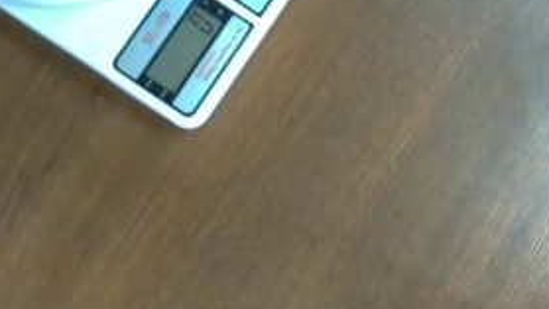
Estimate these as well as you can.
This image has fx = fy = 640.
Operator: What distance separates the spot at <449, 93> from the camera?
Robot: I'd estimate 15.5 inches.
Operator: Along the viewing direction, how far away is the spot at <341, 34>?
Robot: Estimated at 15.6 inches.
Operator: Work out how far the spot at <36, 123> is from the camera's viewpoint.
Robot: Somewhere near 14.9 inches.
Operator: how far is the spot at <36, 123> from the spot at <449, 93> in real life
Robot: The distance is about 9.9 inches.
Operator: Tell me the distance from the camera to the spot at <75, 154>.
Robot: Close to 14.8 inches.
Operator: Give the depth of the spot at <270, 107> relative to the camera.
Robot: 15.2 inches from the camera.
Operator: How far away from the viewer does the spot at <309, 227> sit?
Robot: I'd estimate 14.9 inches.
